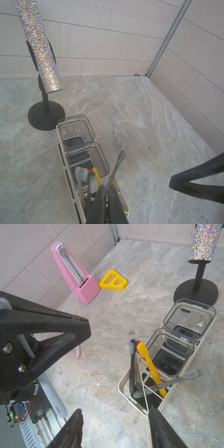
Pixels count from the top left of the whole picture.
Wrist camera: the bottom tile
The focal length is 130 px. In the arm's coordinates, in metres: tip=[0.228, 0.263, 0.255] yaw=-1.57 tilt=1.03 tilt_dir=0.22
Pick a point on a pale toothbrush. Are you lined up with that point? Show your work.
Pale toothbrush: at (155, 387)
Where the gripper would land if lowered straight down: (151, 420)
Offset right in the picture ≈ 0.023 m
Offset up in the picture ≈ 0.049 m
Picture right, in the arm's axes = (cos(yaw), sin(yaw)) = (cos(-1.57), sin(-1.57)) = (0.001, -1.000)
Picture up, in the arm's axes = (-sin(yaw), cos(yaw)) = (1.000, 0.001)
Move = offset right × picture right + offset up × picture up = 0.023 × (0.001, -1.000) + 0.049 × (1.000, 0.001) = (0.049, -0.023) m
Target = tip + move = (0.228, 0.263) + (0.049, -0.023) = (0.277, 0.240) m
Distance to move = √(0.049² + (-0.023)²) = 0.054 m
Lined up (within 0.02 m)? 0.054 ≥ 0.02, so no
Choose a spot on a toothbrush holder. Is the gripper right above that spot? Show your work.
Toothbrush holder: at (122, 389)
Where the gripper would land if lowered straight down: (151, 420)
Offset right in the picture ≈ -0.038 m
Offset up in the picture ≈ 0.046 m
Picture right, in the arm's axes = (cos(yaw), sin(yaw)) = (cos(-1.57), sin(-1.57)) = (0.001, -1.000)
Picture up, in the arm's axes = (-sin(yaw), cos(yaw)) = (1.000, 0.001)
Move = offset right × picture right + offset up × picture up = -0.038 × (0.001, -1.000) + 0.046 × (1.000, 0.001) = (0.046, 0.038) m
Target = tip + move = (0.228, 0.263) + (0.046, 0.038) = (0.274, 0.301) m
Distance to move = √(0.046² + 0.038²) = 0.060 m
Lined up (within 0.02 m)? 0.060 ≥ 0.02, so no
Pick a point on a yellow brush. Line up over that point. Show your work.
Yellow brush: at (151, 367)
Where the gripper would land if lowered straight down: (151, 420)
Offset right in the picture ≈ 0.022 m
Offset up in the picture ≈ 0.069 m
Picture right, in the arm's axes = (cos(yaw), sin(yaw)) = (cos(-1.57), sin(-1.57)) = (0.001, -1.000)
Picture up, in the arm's axes = (-sin(yaw), cos(yaw)) = (1.000, 0.001)
Move = offset right × picture right + offset up × picture up = 0.022 × (0.001, -1.000) + 0.069 × (1.000, 0.001) = (0.069, -0.022) m
Target = tip + move = (0.228, 0.263) + (0.069, -0.022) = (0.297, 0.241) m
Distance to move = √(0.069² + (-0.022)²) = 0.072 m
Lined up to begin with (within 0.02 m)? 0.072 ≥ 0.02, so no
